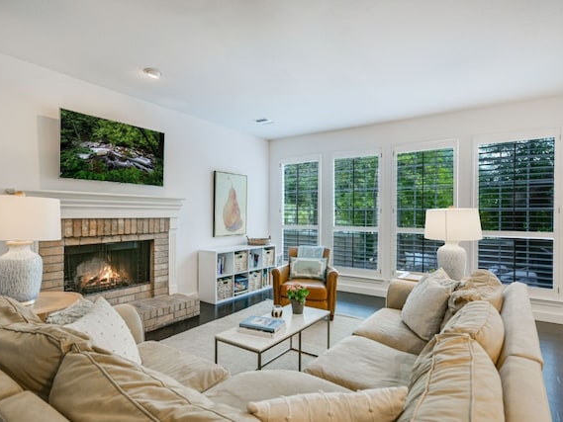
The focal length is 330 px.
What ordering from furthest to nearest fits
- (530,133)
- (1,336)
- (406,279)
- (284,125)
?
(284,125)
(530,133)
(406,279)
(1,336)

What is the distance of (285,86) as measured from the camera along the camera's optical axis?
353 cm

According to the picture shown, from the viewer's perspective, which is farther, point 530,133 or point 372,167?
point 372,167

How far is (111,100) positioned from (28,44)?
1008 mm

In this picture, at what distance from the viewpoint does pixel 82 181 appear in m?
3.37

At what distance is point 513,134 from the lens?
4.12m

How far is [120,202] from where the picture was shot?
3571 mm

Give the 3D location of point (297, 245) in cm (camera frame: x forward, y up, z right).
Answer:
(585, -61, 27)

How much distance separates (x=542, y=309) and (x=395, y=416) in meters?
4.19

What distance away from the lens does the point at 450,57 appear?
9.51 ft

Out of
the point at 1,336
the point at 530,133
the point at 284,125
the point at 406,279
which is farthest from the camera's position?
the point at 284,125

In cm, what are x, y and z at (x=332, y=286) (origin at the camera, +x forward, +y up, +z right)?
(373, -83, 57)

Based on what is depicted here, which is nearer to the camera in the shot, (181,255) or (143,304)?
(143,304)

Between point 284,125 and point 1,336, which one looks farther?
point 284,125

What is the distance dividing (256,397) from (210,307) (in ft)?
9.96

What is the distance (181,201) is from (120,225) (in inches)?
35.9

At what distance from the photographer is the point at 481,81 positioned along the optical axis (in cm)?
342

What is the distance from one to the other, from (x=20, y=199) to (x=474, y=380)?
2426 millimetres

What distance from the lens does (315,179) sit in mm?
5642

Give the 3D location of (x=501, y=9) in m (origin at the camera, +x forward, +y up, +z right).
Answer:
(2.22, 1.31, 1.42)

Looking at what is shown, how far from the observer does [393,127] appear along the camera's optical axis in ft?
16.2

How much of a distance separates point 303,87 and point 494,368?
312cm

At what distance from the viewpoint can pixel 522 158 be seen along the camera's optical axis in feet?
13.4
